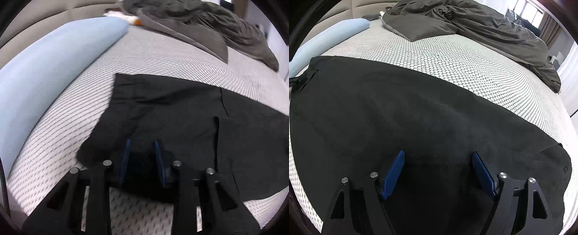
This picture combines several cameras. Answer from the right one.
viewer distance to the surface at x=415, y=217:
3.5 in
